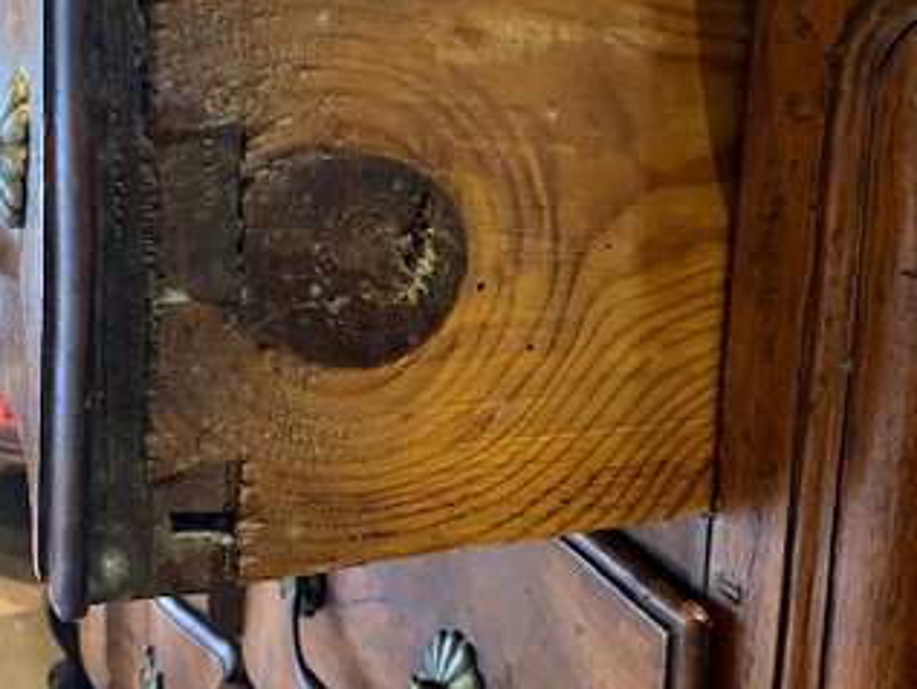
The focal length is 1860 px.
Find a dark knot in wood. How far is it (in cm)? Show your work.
Position in the image: (348, 256)
Endpoints: (244, 238), (461, 276)
Size in pixels = sqrt((461 - 244)**2 + (276 - 238)**2) = 220 px
Physical size ~ 4.8 cm
Distance from the camera = focal length * physical size / size in pixels = 1860 * 4.8 / 220 = 40.6 cm
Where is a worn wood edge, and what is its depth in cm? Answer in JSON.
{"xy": [65, 146], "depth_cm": 38.5}
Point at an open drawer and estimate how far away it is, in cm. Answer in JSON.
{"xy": [325, 175], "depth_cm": 39.7}
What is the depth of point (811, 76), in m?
0.42
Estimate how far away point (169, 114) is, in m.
0.39
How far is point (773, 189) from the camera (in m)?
0.42
